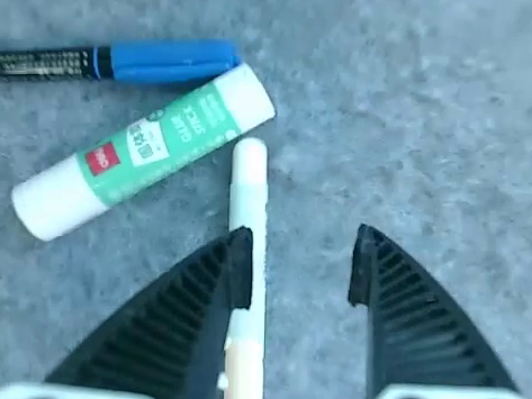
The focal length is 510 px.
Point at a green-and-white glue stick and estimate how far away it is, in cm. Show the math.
Pixel: (79, 188)
Endpoints: (22, 220), (262, 86)
Apparent span = sqrt((262 - 22)^2 + (220 - 86)^2) = 275 px
Actual span ≈ 8.1 cm
Depth = focal length * actual span / apparent span = 510 * 8.1 / 275 = 15.0 cm
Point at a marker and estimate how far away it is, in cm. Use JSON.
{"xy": [149, 62], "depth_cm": 16.2}
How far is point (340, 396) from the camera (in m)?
0.166
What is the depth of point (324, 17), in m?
0.181
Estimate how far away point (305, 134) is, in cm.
17.5
